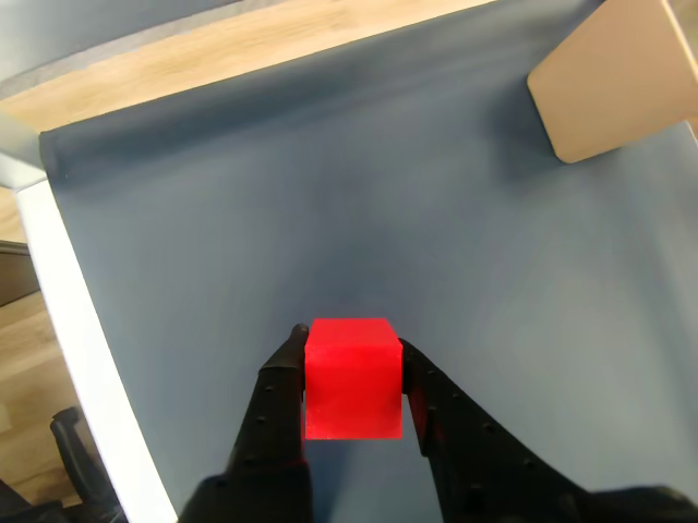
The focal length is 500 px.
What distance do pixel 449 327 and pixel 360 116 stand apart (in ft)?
0.359

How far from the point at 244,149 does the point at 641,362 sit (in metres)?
0.248

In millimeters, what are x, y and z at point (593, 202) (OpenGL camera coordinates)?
(144, 26, -252)

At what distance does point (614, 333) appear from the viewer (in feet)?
0.787

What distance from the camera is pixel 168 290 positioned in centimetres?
20.7

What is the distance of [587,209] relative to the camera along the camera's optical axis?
25.0 cm

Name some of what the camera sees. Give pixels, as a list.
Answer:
- red cube (351, 376)

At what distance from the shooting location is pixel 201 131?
220 millimetres

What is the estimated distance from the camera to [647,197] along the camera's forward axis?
0.261 m

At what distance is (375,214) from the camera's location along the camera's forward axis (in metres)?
0.228

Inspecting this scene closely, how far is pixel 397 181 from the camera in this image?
233 millimetres

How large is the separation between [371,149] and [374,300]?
0.071 meters

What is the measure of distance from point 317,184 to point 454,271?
0.248ft

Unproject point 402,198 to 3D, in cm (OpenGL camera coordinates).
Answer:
(3.0, 2.3, -23.2)

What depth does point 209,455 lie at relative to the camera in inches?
7.73
